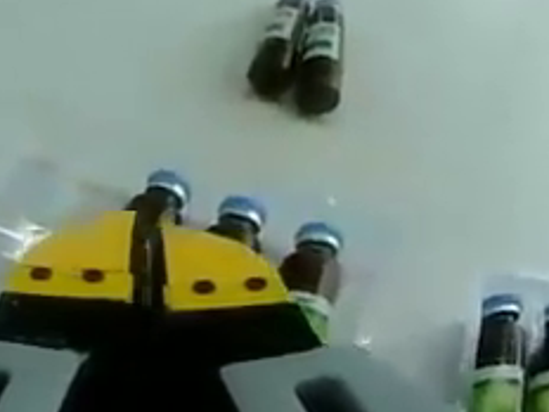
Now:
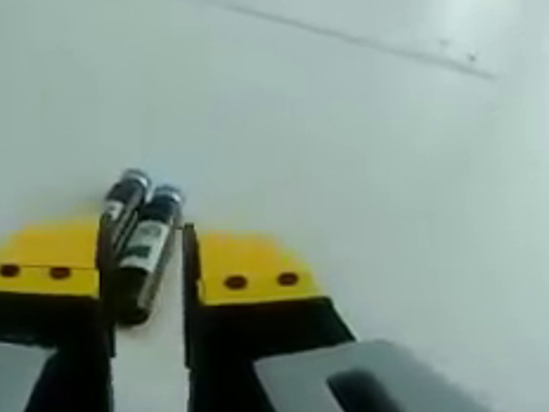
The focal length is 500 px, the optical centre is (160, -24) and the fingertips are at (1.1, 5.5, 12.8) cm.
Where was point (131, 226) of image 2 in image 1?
[305, 28]
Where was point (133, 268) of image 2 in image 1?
[318, 58]
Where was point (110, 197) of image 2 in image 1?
[280, 6]
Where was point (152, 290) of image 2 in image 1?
[338, 77]
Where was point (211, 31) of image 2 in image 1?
out of view
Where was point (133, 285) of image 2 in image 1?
[319, 72]
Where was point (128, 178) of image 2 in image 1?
out of view
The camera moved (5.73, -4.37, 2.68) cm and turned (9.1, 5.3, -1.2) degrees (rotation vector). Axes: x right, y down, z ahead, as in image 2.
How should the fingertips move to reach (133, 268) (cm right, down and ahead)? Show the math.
Match in image 1: (318, 58)
Lens distortion: too large to triangulate
Depth by eye ~ 16.6 cm
Right of the camera ~ -1.0 cm
Down from the camera ~ 11.1 cm
Offset = (right, down, depth) - fingertips = (-1.0, 11.1, 16.6) - (1.1, 5.5, 12.8) = (-2.1, 5.6, 3.8) cm
Between the fingers? no
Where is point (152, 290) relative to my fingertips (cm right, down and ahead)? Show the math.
Match in image 1: (338, 77)
Lens distortion: too large to triangulate
Depth by eye ~ 16.1 cm
Right of the camera ~ -0.3 cm
Down from the camera ~ 11.8 cm
Offset = (right, down, depth) - fingertips = (-0.3, 11.8, 16.1) - (1.1, 5.5, 12.8) = (-1.4, 6.3, 3.3) cm
Between the fingers? no
